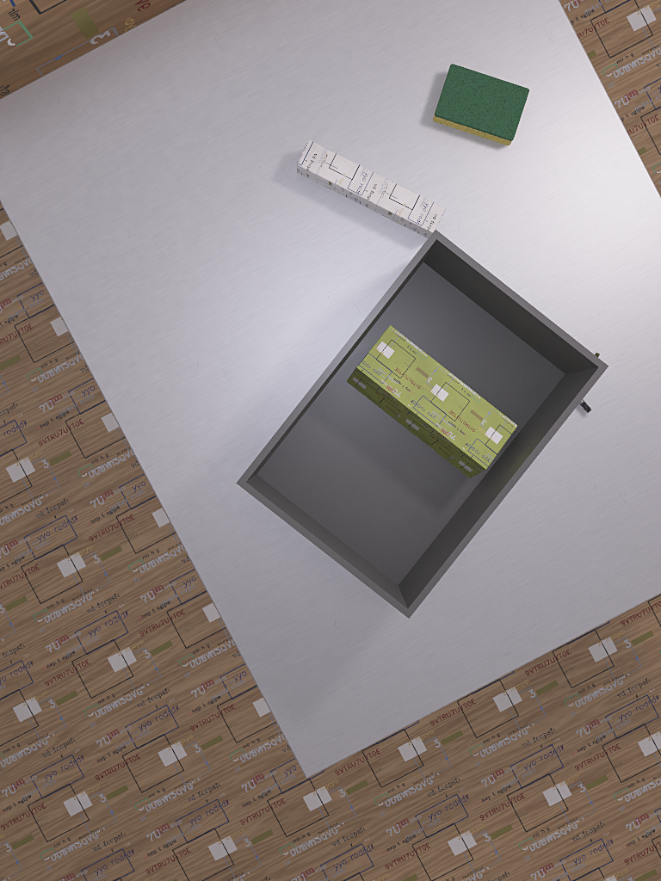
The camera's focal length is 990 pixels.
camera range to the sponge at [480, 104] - 4.2 feet.
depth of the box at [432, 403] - 4.1 feet.
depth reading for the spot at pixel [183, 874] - 6.6 feet.
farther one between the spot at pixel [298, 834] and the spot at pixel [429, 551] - The spot at pixel [298, 834].
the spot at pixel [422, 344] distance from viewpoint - 4.4 feet.
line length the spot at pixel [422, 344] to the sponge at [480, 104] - 1.1 feet.
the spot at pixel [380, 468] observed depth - 4.4 feet.
